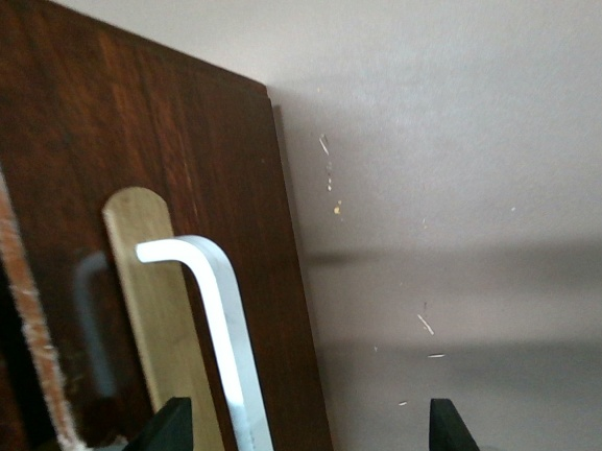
[request] Say whether the arm needs to shift left or right to align with the handle located at (225, 334).
[reply] Left, that's it.
[request] depth of the handle located at (225, 334)
[reply] Approximately 14.3 cm.
[request] Work out whether, in its camera frame, the gripper shifts up or down to point straight at the handle located at (225, 334).
[reply] Head up to aim at the handle located at (225, 334).
